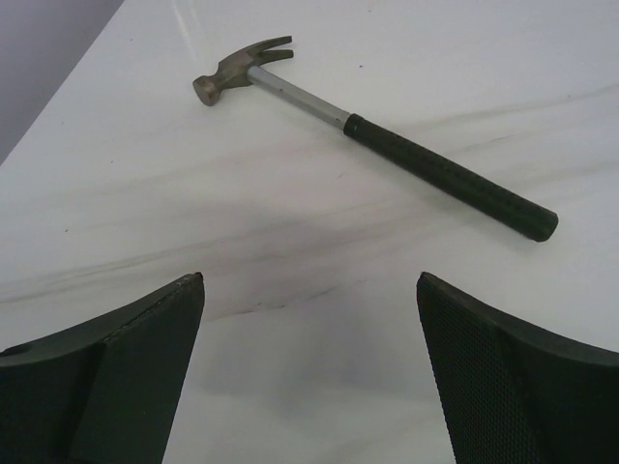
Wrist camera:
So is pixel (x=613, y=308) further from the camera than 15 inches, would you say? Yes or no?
No.

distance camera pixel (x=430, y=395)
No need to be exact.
Roughly 7 inches.

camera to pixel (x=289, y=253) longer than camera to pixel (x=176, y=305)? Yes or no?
Yes.

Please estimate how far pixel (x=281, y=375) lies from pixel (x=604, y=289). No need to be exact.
Roughly 7 inches.

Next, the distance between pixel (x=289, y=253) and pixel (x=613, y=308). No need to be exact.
Roughly 7 inches.

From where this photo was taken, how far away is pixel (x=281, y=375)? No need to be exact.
Roughly 7 inches.

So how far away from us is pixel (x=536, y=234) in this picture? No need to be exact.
Roughly 8 inches.

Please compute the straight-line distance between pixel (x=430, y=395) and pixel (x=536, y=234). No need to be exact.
Roughly 4 inches.

